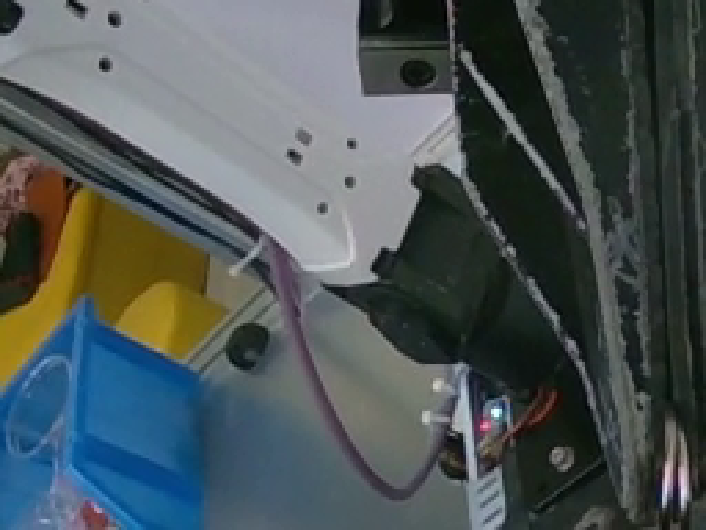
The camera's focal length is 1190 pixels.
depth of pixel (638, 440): 15 cm
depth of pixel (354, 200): 61 cm
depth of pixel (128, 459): 94 cm
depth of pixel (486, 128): 20 cm
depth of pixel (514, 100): 18 cm
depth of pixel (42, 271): 335 cm
